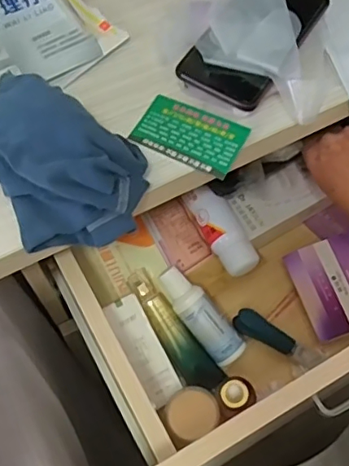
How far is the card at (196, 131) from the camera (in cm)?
44.4
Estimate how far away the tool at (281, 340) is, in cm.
52.0
